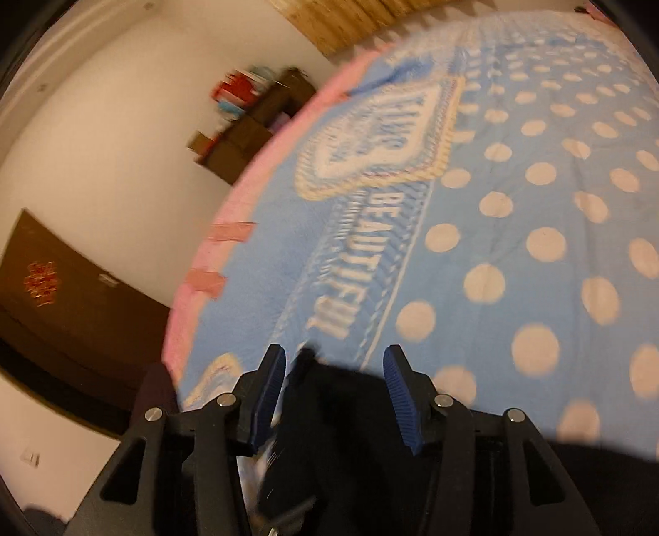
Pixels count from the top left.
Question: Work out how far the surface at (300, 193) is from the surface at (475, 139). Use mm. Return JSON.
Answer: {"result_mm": 287}

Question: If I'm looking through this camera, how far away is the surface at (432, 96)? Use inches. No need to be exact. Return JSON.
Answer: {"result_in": 13}

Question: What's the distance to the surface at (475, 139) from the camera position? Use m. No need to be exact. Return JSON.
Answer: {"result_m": 0.22}

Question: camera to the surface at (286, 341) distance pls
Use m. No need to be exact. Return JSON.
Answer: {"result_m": 0.25}

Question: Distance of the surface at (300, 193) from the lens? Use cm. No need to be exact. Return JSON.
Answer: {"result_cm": 42}

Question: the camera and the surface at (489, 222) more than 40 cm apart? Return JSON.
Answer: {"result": false}

